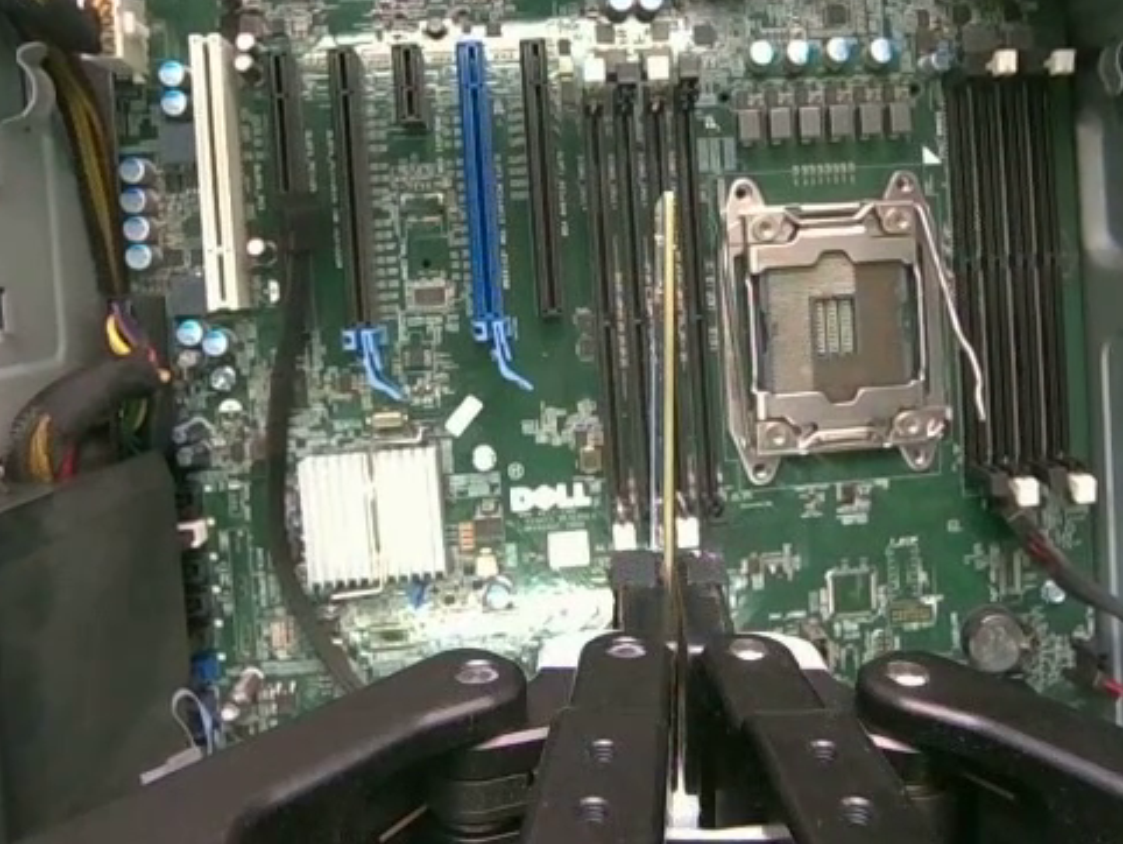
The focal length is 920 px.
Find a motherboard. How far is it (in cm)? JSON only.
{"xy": [490, 94], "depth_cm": 30.3}
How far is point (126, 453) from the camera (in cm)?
27.0
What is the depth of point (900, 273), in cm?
31.3
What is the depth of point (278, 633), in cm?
30.1
